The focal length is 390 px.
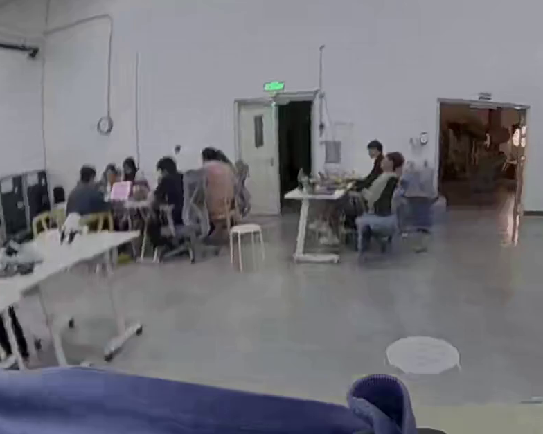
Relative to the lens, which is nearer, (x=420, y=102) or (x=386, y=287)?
(x=386, y=287)

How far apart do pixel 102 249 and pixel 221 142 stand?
4.859 metres

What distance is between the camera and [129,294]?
390.1 cm

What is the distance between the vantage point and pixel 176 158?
7360mm

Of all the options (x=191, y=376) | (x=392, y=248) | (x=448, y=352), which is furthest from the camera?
(x=392, y=248)

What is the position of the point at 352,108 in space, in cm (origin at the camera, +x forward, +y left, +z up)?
(651.9, -131.1, 187.7)

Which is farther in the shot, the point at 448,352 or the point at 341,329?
the point at 341,329

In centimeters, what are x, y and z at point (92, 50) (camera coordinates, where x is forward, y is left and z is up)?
(736.0, 384.4, 335.6)

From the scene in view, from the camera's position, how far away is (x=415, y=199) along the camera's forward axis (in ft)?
18.190

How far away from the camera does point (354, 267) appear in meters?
4.162

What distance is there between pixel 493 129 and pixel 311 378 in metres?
6.129

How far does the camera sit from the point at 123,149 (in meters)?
7.557

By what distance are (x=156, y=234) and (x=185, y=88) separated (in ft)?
10.998

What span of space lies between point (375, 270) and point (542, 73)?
5097 millimetres

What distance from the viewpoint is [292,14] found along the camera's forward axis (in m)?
6.421

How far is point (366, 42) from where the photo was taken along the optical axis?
6.250 metres

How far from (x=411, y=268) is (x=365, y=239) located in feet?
2.255

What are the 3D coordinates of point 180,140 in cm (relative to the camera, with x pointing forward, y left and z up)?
(728.0, 173.1, 141.5)

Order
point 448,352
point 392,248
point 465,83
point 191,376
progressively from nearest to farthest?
point 448,352, point 191,376, point 392,248, point 465,83

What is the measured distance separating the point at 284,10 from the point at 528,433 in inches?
277.69

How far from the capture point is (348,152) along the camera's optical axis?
6.680 m

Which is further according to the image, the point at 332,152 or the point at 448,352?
the point at 332,152

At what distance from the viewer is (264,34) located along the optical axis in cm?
659.6
